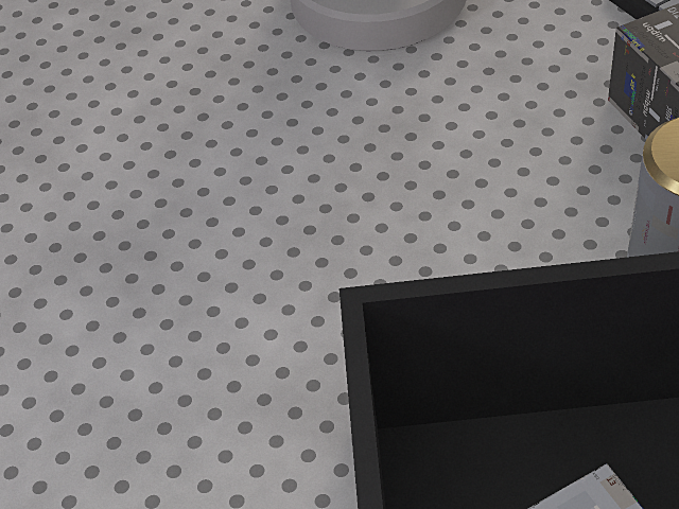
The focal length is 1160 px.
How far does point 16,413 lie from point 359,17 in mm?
381

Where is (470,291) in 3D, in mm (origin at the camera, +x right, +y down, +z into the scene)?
(65, 18, 575)

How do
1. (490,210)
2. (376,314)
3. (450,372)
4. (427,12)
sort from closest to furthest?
1. (376,314)
2. (450,372)
3. (490,210)
4. (427,12)

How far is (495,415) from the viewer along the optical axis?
2.170ft

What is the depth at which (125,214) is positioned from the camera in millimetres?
798

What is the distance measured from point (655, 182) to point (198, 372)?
0.29 m

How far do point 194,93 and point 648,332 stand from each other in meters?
0.41

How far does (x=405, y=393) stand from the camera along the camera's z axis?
63.9cm

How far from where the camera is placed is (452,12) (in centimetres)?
88.9

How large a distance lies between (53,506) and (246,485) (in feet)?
0.36

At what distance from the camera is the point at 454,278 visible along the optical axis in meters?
0.58

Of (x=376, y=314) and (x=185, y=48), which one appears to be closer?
(x=376, y=314)

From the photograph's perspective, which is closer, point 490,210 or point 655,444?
point 655,444

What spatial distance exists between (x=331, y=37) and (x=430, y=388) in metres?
0.35

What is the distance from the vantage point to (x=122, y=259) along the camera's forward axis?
0.77 metres

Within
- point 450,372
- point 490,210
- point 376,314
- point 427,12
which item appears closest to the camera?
point 376,314

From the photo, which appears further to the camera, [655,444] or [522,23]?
[522,23]

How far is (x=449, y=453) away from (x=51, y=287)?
0.945 ft

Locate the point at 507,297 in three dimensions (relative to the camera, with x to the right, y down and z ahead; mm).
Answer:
(84, 22, 580)

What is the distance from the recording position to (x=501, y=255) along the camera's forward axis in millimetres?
744

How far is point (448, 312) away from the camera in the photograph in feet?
1.92

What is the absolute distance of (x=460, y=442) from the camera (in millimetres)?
654

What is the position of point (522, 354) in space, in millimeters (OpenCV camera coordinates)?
(98, 53, 618)
